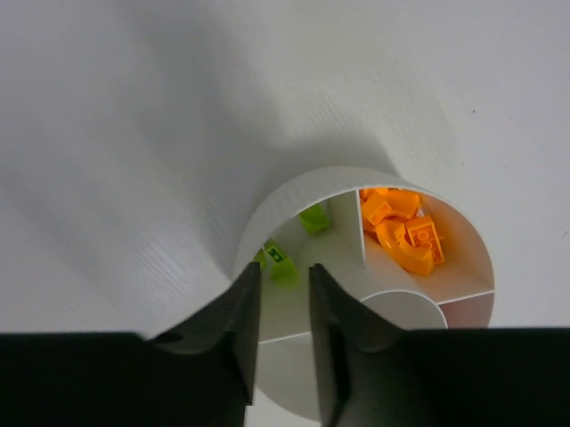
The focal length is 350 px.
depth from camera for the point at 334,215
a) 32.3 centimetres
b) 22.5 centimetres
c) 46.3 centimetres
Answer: b
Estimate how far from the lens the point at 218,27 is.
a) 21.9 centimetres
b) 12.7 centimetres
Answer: a
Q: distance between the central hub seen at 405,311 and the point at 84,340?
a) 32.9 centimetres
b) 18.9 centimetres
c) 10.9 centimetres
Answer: b
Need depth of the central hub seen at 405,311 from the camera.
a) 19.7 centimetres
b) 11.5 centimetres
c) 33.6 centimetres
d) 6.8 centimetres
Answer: a
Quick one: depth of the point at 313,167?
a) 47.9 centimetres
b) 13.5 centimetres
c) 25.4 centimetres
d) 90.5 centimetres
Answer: c
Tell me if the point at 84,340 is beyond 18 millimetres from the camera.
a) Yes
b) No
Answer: a
